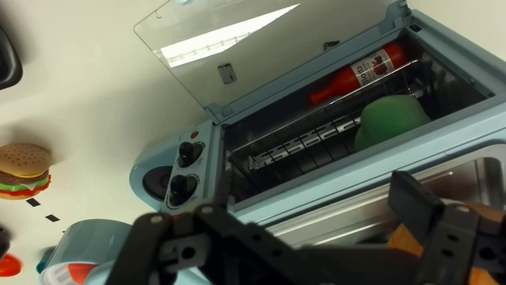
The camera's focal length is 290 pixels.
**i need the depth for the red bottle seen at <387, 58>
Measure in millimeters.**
about 315 mm

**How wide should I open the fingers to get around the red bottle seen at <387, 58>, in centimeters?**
about 2.9 cm

